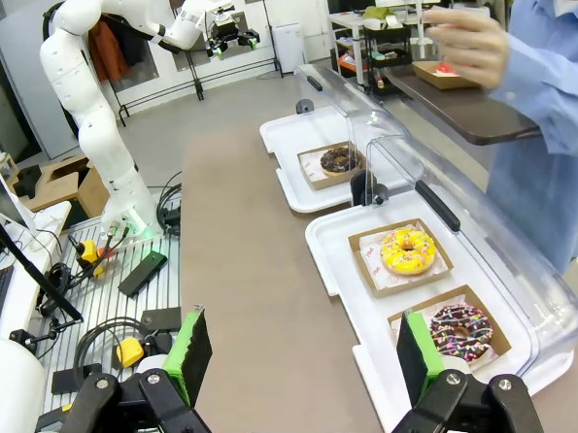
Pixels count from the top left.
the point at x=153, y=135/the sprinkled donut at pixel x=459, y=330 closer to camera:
The sprinkled donut at pixel x=459, y=330.
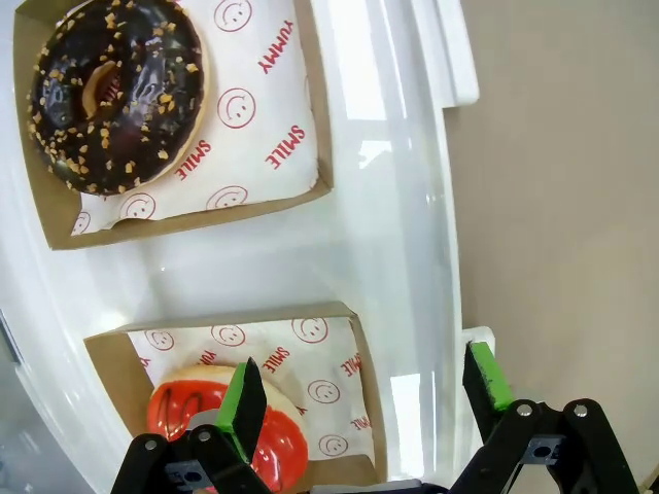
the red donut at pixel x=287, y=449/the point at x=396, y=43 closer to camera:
The point at x=396, y=43.
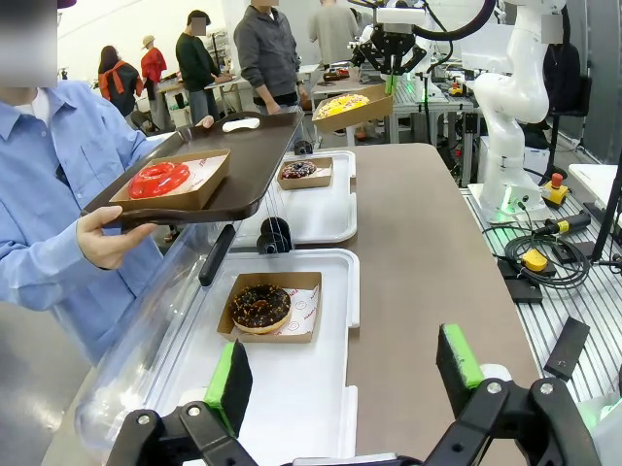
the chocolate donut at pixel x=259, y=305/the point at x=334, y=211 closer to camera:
The chocolate donut at pixel x=259, y=305.
